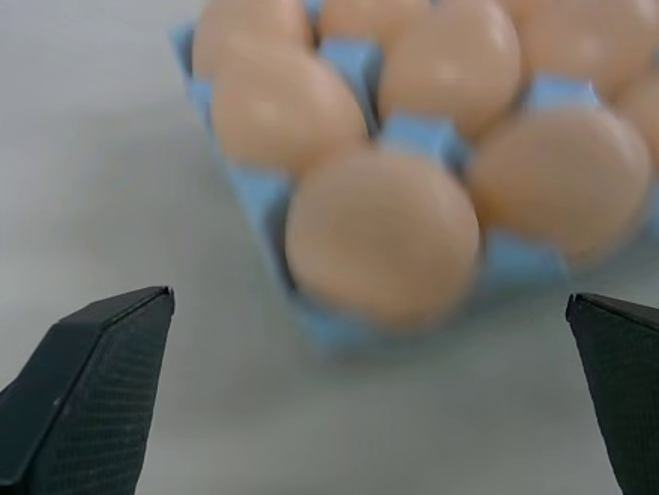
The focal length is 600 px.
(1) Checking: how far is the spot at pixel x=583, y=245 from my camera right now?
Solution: 14.2 cm
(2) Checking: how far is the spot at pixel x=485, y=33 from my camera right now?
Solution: 16.0 cm
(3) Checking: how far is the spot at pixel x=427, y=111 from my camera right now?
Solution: 16.1 cm
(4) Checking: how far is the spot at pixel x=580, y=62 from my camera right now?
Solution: 16.7 cm
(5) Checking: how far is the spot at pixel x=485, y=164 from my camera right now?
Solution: 15.1 cm
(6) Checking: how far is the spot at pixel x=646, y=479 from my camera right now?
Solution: 7.7 cm
